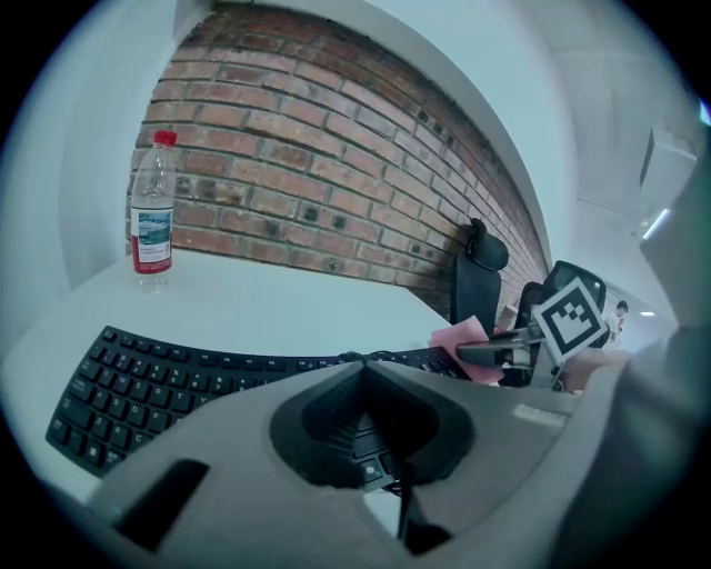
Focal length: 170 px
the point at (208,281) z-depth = 239 mm
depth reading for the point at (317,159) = 341 mm
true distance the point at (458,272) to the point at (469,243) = 226 mm
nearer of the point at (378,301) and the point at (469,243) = the point at (378,301)
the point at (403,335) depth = 305 mm
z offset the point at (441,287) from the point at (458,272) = 242 mm
